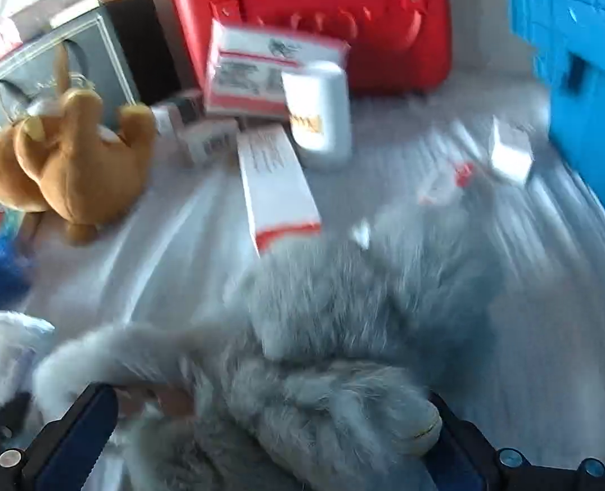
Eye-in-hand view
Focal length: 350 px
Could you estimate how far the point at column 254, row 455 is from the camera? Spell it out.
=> seventy-seven millimetres
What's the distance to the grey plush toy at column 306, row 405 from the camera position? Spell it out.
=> seventy-eight millimetres
